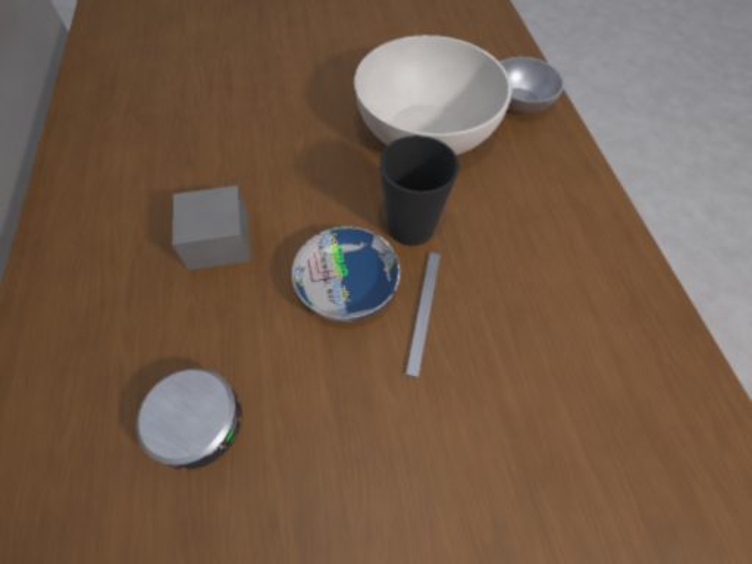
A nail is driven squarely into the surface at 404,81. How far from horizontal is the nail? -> 40 degrees
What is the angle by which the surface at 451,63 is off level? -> 69 degrees
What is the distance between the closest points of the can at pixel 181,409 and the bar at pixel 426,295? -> 6 inches
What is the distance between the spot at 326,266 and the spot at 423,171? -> 6 inches
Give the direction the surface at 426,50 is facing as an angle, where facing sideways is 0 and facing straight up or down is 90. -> 10 degrees
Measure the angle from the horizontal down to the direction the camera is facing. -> 59 degrees
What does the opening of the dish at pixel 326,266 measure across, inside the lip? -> 4 inches
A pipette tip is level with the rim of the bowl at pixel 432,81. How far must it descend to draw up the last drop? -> 3 inches
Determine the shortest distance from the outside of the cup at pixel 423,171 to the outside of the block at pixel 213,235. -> 6 inches
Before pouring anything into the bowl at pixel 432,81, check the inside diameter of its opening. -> 7 inches
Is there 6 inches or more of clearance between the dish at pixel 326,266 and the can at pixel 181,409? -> no
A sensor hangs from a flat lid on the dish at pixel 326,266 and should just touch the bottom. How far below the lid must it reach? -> 1 inch
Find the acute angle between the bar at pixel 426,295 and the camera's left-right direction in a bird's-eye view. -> 78 degrees
